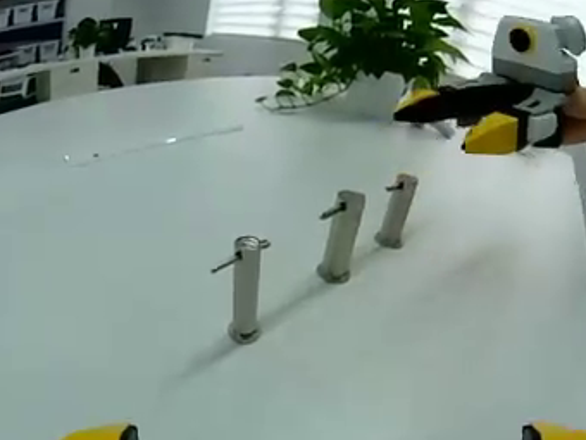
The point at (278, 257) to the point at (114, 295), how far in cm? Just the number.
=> 12.6
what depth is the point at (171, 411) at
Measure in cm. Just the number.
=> 15.3
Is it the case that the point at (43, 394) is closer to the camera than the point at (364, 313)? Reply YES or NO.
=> YES
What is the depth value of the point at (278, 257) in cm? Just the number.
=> 28.1
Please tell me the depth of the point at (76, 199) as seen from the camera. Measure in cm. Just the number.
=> 33.0
